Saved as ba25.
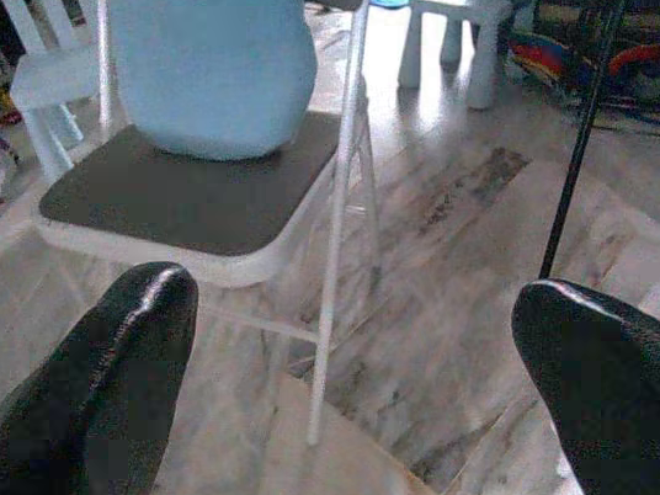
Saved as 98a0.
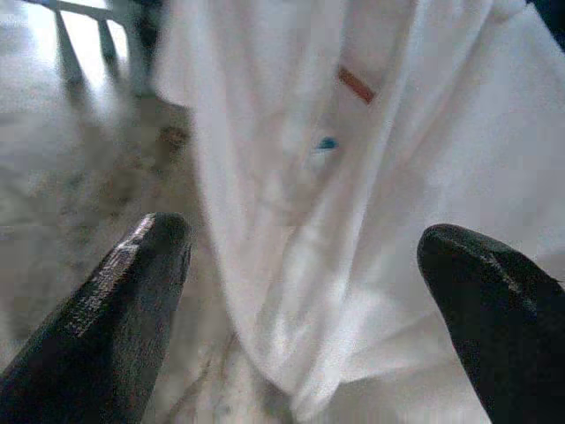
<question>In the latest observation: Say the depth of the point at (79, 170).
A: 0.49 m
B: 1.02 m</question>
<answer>B: 1.02 m</answer>
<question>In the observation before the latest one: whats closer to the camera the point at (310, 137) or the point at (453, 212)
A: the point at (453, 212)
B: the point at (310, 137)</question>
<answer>B: the point at (310, 137)</answer>
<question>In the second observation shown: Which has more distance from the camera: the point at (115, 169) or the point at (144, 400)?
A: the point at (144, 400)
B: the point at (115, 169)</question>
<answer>B: the point at (115, 169)</answer>
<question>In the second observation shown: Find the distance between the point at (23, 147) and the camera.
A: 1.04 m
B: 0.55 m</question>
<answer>A: 1.04 m</answer>
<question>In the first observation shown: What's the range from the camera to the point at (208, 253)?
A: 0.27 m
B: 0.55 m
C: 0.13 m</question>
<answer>B: 0.55 m</answer>
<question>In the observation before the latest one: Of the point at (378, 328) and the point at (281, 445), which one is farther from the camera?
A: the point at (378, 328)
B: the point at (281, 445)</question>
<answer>A: the point at (378, 328)</answer>
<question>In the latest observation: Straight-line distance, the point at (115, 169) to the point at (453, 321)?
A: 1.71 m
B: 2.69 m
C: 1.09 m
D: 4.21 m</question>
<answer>C: 1.09 m</answer>
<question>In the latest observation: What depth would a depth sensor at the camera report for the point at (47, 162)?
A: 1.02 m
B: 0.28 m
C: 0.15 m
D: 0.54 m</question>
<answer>A: 1.02 m</answer>
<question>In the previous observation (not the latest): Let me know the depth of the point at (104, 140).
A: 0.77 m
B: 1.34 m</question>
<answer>A: 0.77 m</answer>
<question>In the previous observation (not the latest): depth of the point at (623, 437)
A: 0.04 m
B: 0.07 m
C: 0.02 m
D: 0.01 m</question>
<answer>B: 0.07 m</answer>
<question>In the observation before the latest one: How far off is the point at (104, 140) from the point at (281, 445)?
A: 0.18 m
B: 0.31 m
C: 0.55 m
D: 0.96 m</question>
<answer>C: 0.55 m</answer>
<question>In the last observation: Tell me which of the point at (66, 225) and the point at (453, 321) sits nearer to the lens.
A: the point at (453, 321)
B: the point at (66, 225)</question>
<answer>A: the point at (453, 321)</answer>
